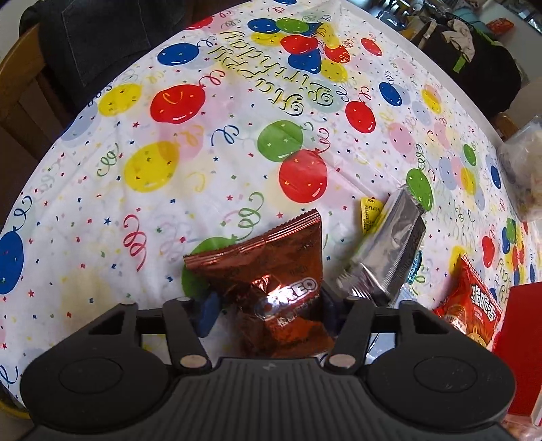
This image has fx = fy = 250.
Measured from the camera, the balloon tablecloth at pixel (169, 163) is 17.9 cm away.
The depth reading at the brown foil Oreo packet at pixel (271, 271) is 13.7 cm.
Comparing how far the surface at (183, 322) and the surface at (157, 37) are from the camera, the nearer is the surface at (183, 322).
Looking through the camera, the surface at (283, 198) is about 19.6 cm away.
